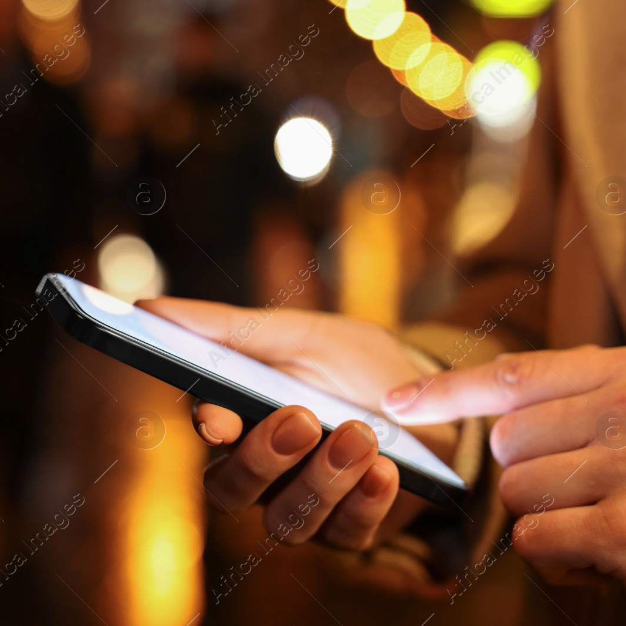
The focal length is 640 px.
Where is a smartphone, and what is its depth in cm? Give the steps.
Location: (230, 375)
Endpoints: (39, 289), (463, 484)
Span in the image = sqrt((463 - 39)^2 + (484 - 289)^2) = 467 px
True span ≈ 14.3 cm
Distance = focal length * true span / span in the image = 640 * 14.3 / 467 = 19.6 cm
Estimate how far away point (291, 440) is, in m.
0.198
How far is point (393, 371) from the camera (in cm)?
29.0
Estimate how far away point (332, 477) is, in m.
0.210
